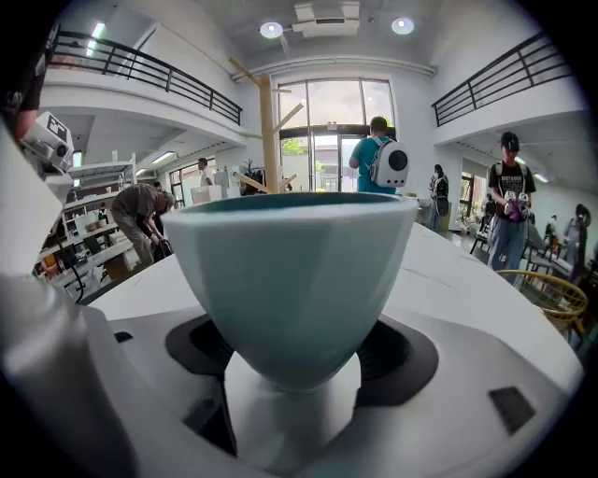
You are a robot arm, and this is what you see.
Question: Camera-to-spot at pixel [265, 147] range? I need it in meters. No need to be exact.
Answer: 0.2

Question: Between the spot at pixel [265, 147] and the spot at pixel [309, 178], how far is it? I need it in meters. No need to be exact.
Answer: 3.9

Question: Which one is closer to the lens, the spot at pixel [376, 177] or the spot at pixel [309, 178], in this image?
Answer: spot at pixel [376, 177]

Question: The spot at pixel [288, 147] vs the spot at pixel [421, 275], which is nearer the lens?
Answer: spot at pixel [421, 275]

